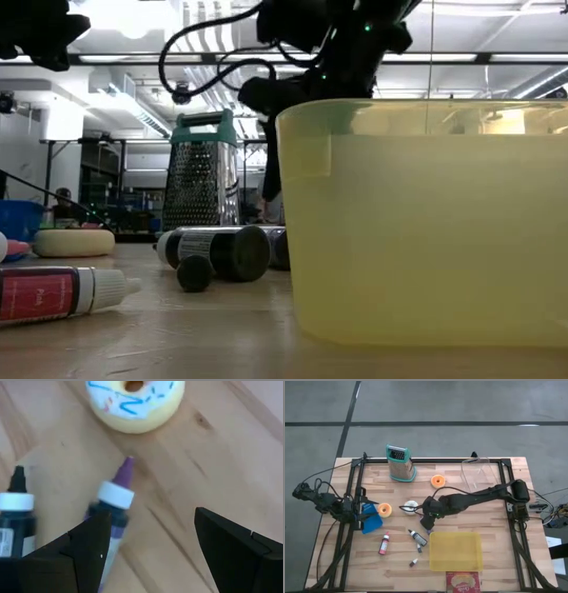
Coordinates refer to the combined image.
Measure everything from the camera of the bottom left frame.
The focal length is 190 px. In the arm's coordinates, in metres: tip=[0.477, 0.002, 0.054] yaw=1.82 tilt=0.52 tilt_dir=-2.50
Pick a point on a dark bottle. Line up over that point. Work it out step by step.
Dark bottle: pixel (8, 519)
Where the gripper would land: (165, 515)
Offset right in the image: about -0.122 m
Offset up in the image: about -0.003 m
Image right, in the arm's axes = (cos(yaw), sin(yaw)) = (cos(1.82), sin(1.82)) = (-0.247, 0.969)
Image up, in the arm's axes = (-sin(yaw), cos(yaw)) = (-0.969, -0.247)
Move = offset right * image right + offset up * image up = -0.122 * (-0.247, 0.969) + (-0.003) * (-0.969, -0.247) = (0.033, -0.117) m
Goal = tip + move = (0.477, 0.002) + (0.033, -0.117) = (0.510, -0.115) m
Distance to move = sqrt(0.033^2 + (-0.117)^2) = 0.122 m
Lined up already (within 0.02 m)? 0.122 >= 0.02, so no
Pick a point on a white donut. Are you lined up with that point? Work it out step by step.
White donut: pixel (135, 402)
Where the gripper would land: (165, 515)
Offset right in the image: about -0.018 m
Offset up in the image: about 0.086 m
Image right, in the arm's axes = (cos(yaw), sin(yaw)) = (cos(1.82), sin(1.82)) = (-0.247, 0.969)
Image up, in the arm's axes = (-sin(yaw), cos(yaw)) = (-0.969, -0.247)
Move = offset right * image right + offset up * image up = -0.018 * (-0.247, 0.969) + 0.086 * (-0.969, -0.247) = (-0.079, -0.039) m
Goal = tip + move = (0.477, 0.002) + (-0.079, -0.039) = (0.398, -0.037) m
Distance to move = sqrt((-0.079)^2 + (-0.039)^2) = 0.088 m
Lined up (within 0.02 m)? 0.088 >= 0.02, so no
